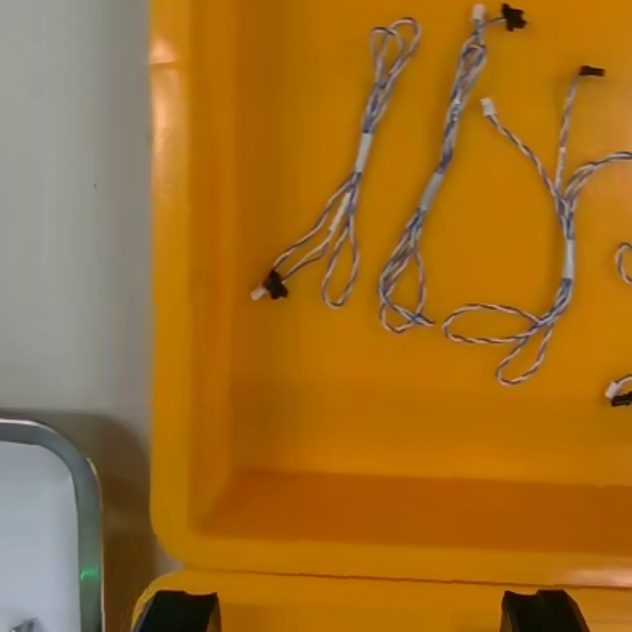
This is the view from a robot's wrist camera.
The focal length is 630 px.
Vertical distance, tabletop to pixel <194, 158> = 61 millimeters
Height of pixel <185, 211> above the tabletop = 65 millimeters
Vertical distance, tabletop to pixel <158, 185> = 65 millimeters
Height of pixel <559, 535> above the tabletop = 46 millimeters
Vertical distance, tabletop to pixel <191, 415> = 62 millimeters
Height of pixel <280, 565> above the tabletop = 63 millimeters
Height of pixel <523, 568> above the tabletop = 63 millimeters
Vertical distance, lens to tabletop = 322 millimeters
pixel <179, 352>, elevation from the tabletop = 64 millimeters
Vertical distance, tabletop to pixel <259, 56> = 0 millimeters
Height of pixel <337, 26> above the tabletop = 0 millimeters
